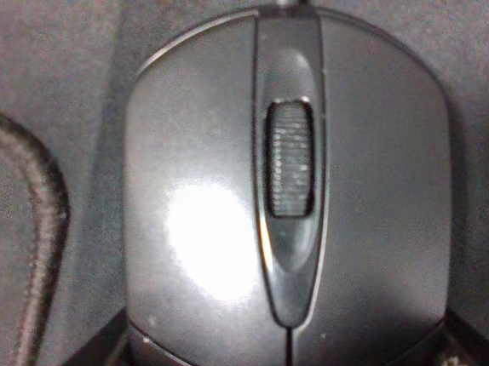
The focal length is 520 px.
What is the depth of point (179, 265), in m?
0.092
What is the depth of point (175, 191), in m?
0.092
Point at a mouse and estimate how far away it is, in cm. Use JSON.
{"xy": [287, 163], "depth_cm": 9.1}
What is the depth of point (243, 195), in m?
0.090
